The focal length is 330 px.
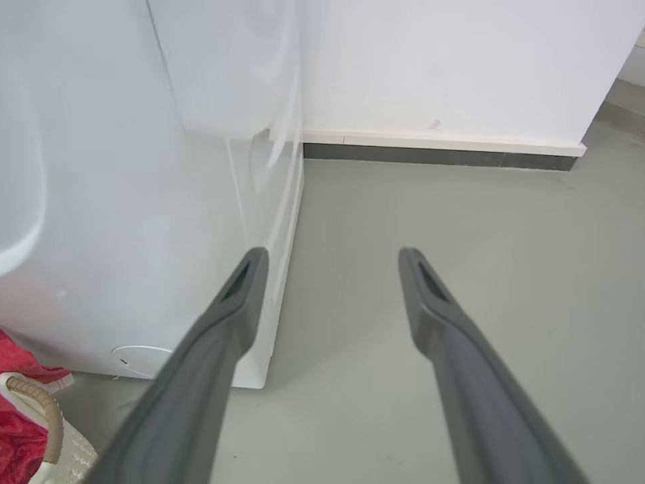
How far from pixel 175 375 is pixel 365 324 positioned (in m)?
0.49

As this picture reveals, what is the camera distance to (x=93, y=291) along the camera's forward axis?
28.6 cm

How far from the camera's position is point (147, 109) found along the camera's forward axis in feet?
0.53

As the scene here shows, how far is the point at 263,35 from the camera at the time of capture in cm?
33.3

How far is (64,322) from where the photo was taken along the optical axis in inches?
13.21

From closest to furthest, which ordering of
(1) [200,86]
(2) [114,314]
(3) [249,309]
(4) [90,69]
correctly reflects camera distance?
1. (3) [249,309]
2. (4) [90,69]
3. (1) [200,86]
4. (2) [114,314]

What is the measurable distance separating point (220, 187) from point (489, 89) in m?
0.70

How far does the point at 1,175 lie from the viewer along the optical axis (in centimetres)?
22.5

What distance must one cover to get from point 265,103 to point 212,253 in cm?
20.0

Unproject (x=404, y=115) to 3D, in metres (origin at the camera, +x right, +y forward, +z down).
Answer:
(0.190, 0.768, -0.296)

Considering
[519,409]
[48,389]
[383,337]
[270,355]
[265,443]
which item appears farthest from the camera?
[383,337]

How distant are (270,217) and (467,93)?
56.8 cm

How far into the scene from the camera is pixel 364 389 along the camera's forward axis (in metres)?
0.47

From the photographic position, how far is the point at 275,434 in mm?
428

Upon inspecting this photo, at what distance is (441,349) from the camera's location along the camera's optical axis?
80 millimetres

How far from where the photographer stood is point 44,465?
267 millimetres

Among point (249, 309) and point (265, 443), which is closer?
point (249, 309)

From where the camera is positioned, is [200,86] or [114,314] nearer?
[200,86]

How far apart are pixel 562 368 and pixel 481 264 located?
21.1 centimetres

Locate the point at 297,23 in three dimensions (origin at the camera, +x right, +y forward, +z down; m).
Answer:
(-0.047, 0.619, -0.414)

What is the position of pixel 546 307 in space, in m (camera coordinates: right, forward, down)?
(0.379, 0.550, 0.111)

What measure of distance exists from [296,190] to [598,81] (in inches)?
26.62

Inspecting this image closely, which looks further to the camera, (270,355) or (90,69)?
(270,355)
